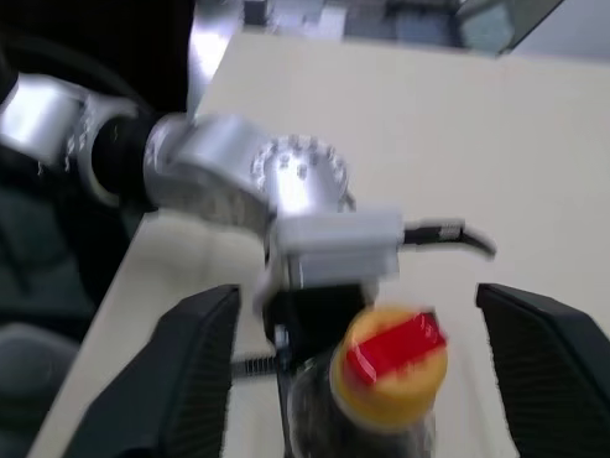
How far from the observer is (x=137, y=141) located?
12.47 inches

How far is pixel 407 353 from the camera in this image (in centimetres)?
12.4

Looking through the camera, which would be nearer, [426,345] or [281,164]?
[426,345]

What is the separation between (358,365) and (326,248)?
0.221ft

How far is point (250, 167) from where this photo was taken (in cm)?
27.9

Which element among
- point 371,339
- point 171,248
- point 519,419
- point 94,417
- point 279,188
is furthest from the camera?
point 171,248

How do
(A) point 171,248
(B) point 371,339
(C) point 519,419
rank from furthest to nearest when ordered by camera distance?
(A) point 171,248, (B) point 371,339, (C) point 519,419

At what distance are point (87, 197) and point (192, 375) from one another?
30.3 centimetres

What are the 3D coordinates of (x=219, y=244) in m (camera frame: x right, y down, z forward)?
(-0.072, 0.014, 0.413)

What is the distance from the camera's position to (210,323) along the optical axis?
79 millimetres

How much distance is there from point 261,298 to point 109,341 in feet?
0.666

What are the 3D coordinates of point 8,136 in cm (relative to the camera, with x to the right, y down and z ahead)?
(-18.6, -5.8, 30.6)

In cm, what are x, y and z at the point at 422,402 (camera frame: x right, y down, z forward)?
(3.1, 4.5, 12.4)

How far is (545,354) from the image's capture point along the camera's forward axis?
0.245 feet

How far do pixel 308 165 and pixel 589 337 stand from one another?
0.218 meters

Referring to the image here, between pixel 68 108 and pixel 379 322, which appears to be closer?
pixel 379 322

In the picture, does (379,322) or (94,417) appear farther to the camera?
(379,322)

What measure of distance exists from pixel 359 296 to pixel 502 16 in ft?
2.952

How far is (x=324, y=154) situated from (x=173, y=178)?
9.2cm

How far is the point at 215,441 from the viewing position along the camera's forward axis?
77mm

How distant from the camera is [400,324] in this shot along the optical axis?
130mm

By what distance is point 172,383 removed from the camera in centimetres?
6.5

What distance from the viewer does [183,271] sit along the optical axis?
39.5 centimetres
